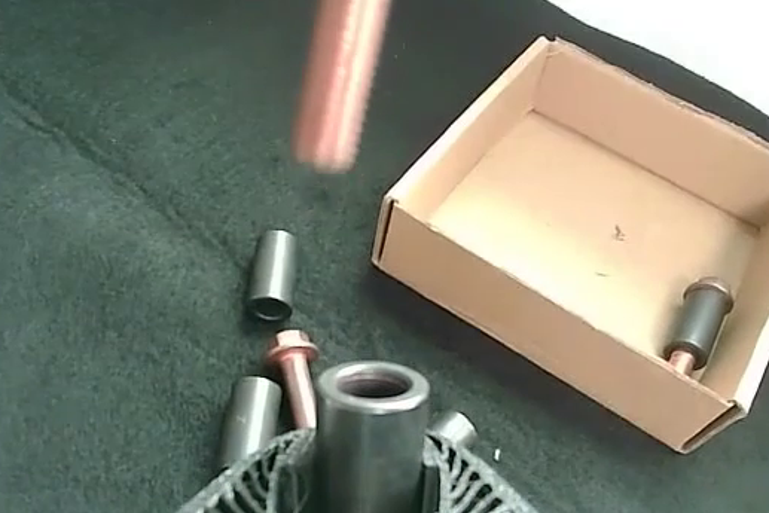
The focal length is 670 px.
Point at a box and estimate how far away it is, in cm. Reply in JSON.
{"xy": [558, 219], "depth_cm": 31.8}
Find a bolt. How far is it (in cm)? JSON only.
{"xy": [290, 351], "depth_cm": 25.0}
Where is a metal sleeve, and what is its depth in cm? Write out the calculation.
Position in the image: (374, 403)
Edges: (314, 474), (420, 478)
Size in the image = √((420 − 314)² + (478 − 474)²) = 106 px
True size ≈ 1.8 cm
Depth = focal length × true size / size in the image = 670 × 1.8 / 106 = 11.4 cm
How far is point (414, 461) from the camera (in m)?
0.115
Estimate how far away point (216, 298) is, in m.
0.271
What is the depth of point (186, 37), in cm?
35.2
